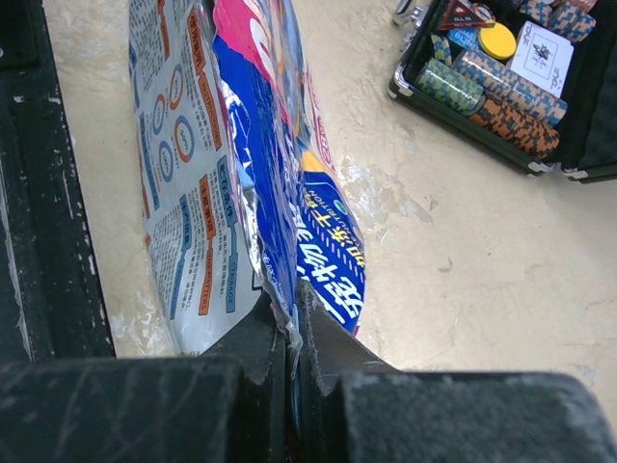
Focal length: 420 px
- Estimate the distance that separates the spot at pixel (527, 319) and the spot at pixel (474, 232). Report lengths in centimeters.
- 10.8 centimeters
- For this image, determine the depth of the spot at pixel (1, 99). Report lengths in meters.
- 0.385 meters
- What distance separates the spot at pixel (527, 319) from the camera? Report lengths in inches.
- 17.9 inches
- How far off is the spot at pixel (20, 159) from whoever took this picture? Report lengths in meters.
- 0.376 meters
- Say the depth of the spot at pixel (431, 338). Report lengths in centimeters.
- 42.4 centimeters
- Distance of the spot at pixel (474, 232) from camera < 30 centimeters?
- no
